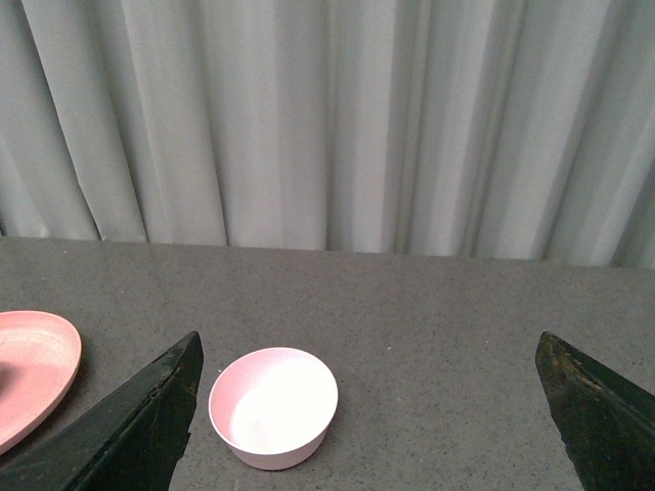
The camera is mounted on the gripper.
Straight-line distance, gripper fingertips to the bowl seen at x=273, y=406? -> about 36.7 centimetres
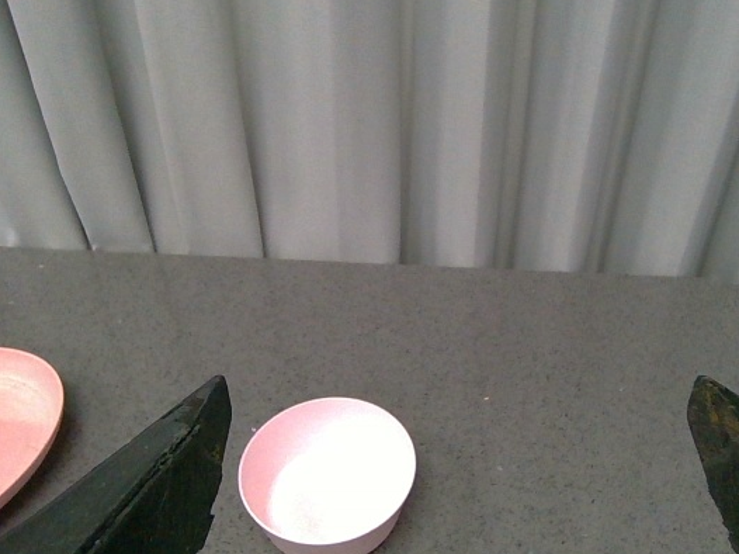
Straight-line distance, gripper fingertips to the bowl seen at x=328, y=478? -> about 36.8 centimetres
